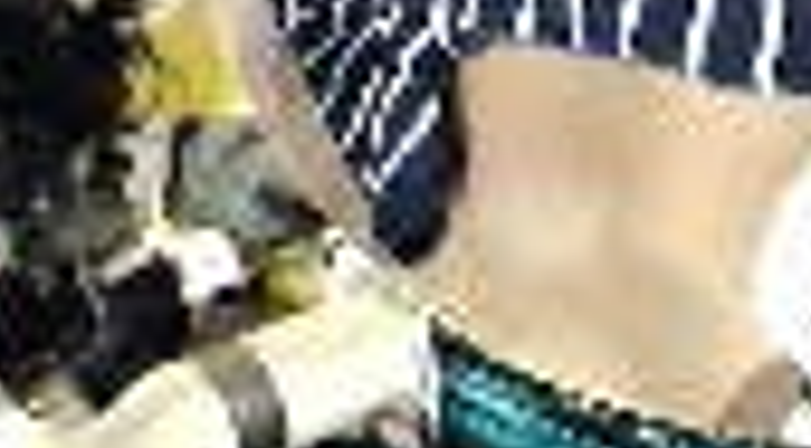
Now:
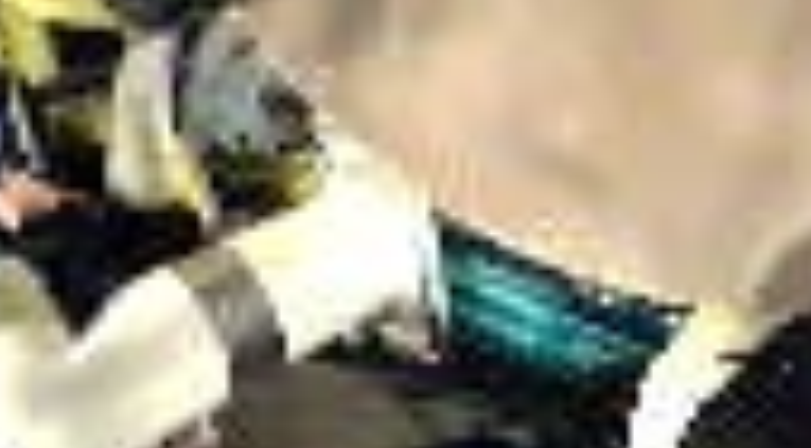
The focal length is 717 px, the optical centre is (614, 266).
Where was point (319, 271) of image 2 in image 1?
[326, 366]
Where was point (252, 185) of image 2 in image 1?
[246, 282]
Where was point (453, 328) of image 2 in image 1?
[443, 430]
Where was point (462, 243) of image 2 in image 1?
[456, 350]
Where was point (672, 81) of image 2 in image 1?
[656, 228]
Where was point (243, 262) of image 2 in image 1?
[253, 356]
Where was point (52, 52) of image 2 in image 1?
hidden
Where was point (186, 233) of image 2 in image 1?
[172, 317]
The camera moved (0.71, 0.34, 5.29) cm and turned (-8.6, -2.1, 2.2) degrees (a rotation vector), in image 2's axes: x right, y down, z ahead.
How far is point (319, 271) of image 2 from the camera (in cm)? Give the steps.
Match in image 1: (326, 366)
Lens distortion: too large to triangulate
Estimated depth ≈ 45.9 cm
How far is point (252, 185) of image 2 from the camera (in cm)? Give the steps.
Match in image 1: (246, 282)
Lens distortion: too large to triangulate
Estimated depth ≈ 163.8 cm
